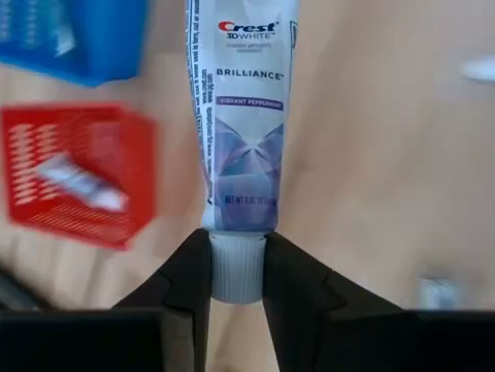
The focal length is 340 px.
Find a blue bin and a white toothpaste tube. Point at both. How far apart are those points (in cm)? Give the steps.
Blue bin: at (72, 39), depth ≈ 30.5 cm
White toothpaste tube: at (74, 180), depth ≈ 31.7 cm
Difference across the image ≈ 12.9 cm
Depth difference = 31.7 - 30.5 = 1.2 cm
Distance = sqrt(difference across the image^2 + depth difference^2) = sqrt(12.9^2 + 1.2^2) = 13.0 cm
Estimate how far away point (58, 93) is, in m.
0.341
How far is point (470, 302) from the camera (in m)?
0.206
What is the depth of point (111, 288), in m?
0.348
